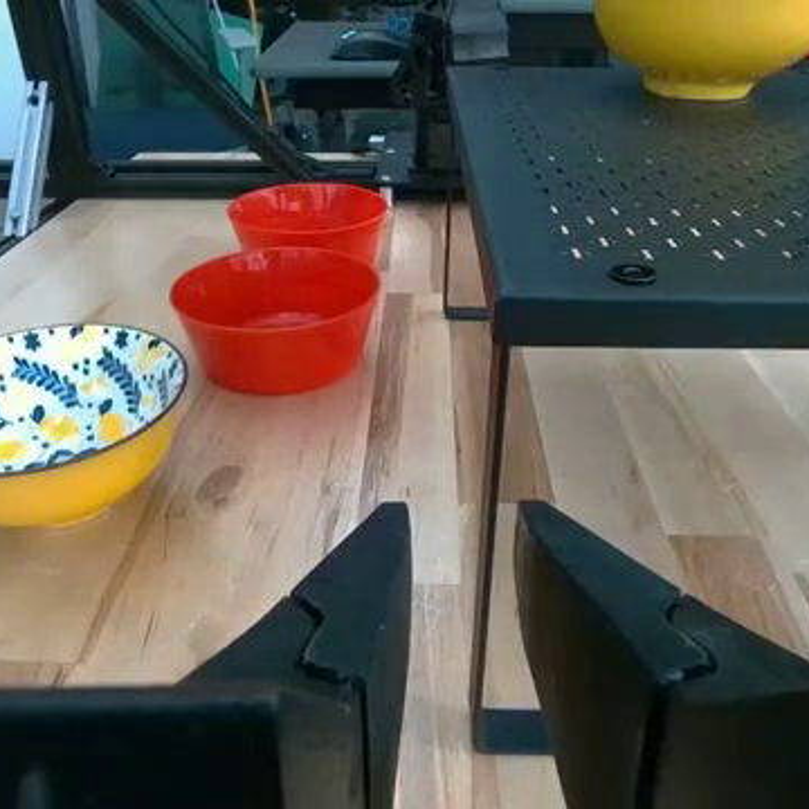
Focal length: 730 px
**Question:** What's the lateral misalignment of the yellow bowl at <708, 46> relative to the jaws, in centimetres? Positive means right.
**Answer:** 12.3

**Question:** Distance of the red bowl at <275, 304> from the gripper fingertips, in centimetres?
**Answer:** 37.8

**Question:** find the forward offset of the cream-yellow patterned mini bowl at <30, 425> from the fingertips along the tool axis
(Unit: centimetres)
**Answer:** 22.4

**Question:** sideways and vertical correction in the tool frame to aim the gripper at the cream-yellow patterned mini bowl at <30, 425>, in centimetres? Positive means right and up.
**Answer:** (-18.5, -7.4)

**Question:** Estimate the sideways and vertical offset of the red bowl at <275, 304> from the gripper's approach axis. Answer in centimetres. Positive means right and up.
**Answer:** (-8.9, -4.6)

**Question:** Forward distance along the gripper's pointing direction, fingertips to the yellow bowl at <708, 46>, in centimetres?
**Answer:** 25.1

